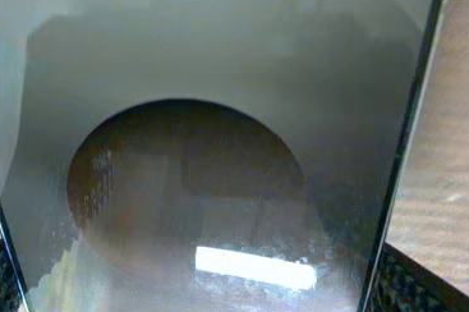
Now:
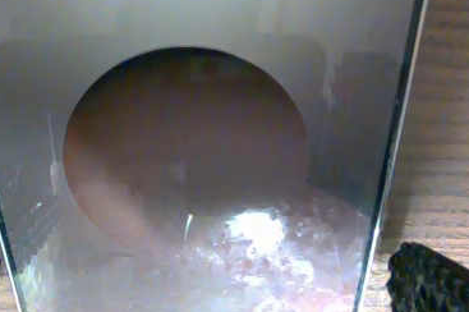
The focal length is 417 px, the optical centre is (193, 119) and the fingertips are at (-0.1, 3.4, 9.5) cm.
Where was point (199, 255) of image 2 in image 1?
[199, 284]
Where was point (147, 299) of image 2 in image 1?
out of view
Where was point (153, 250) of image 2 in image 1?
[155, 278]
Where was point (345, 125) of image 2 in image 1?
[342, 174]
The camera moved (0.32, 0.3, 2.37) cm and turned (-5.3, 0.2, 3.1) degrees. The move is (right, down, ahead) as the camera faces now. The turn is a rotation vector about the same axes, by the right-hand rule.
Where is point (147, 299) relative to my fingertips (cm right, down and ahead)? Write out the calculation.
Same point in image 1: out of view, so can't triangulate
Estimated depth ≈ 10.3 cm
Right of the camera = (x − centre x) × depth ÷ focal length = (147 − 193) × 10.3 ÷ 417 = -1.1 cm
Down from the camera = (y − centre y) × depth ÷ focal length = (299 − 119) × 10.3 ÷ 417 = 4.4 cm
From the fingertips = (right, down, depth) − fingertips = (-1.1, 4.4, 10.3) − (-0.1, 3.4, 9.5) = (-1.0, 1.0, 0.8) cm
Between the fingers? maybe
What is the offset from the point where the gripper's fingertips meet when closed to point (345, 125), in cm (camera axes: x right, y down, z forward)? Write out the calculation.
Same point in image 1: (342, 174)
Lens distortion: small
Without the rotation = (342, 174) rotated by (5.3, -0.2, -3.1) degrees = (341, 127)
Disparity in x = 341 − 345 = -4 px, too small to triangulate
Estimated depth ≈ 8.5 cm
Right of the camera = (x − centre x) × depth ÷ focal length = (345 − 193) × 8.5 ÷ 417 = 3.1 cm
Down from the camera = (y − centre y) × depth ÷ focal length = (125 − 119) × 8.5 ÷ 417 = 0.1 cm
From the fingertips = (right, down, depth) − fingertips = (3.1, 0.1, 8.5) − (-0.1, 3.4, 9.5) = (3.2, -3.3, -1.0) cm
Between the fingers? no
